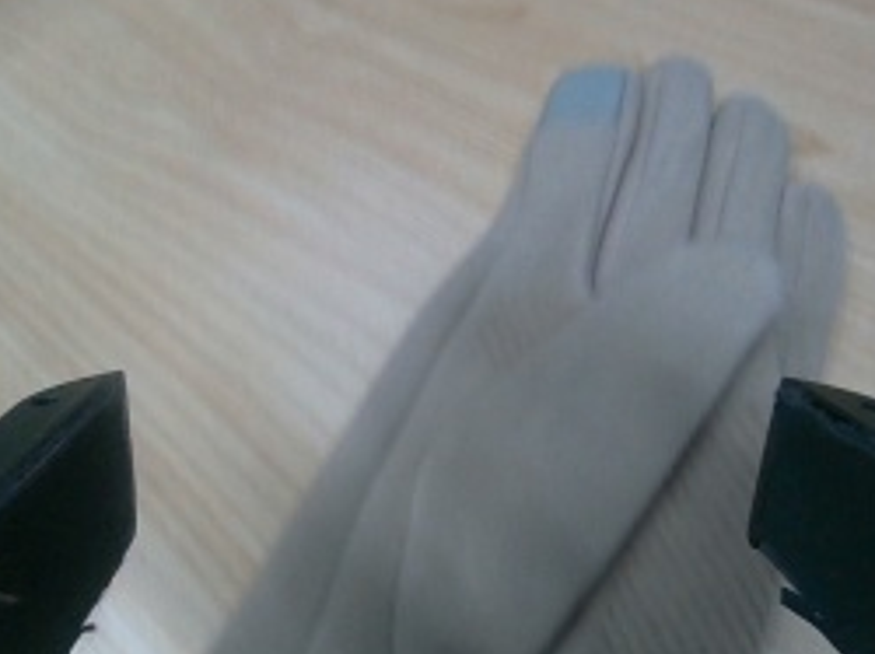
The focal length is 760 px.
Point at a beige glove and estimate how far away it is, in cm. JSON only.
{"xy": [488, 641], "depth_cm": 13.6}
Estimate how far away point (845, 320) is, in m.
0.16
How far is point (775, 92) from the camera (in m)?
0.20
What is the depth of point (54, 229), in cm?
20.9
